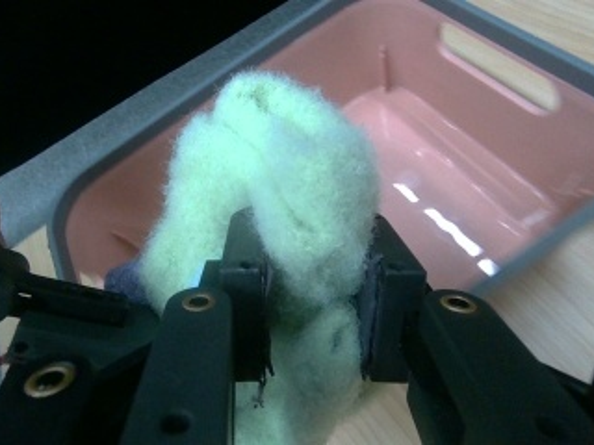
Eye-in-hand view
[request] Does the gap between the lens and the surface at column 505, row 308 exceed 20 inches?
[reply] nope
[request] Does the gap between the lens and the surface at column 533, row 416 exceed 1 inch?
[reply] yep
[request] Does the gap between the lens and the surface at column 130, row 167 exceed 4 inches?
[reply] yep
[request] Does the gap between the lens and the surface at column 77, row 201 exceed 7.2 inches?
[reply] yep
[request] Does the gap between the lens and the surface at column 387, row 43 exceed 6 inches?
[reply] yep
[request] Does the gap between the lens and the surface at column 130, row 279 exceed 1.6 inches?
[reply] yep
